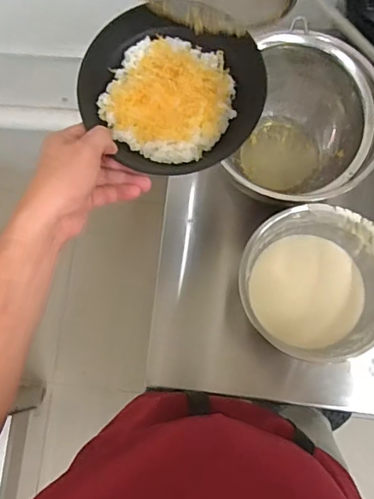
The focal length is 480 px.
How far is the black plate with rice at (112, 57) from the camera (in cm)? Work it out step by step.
Edges: (76, 90), (267, 90)
True size: about 19.3 cm
Size in pixels = 267 - 76 = 191 px
Depth = focal length * true size / size in pixels = 480 * 19.3 / 191 = 48.5 cm
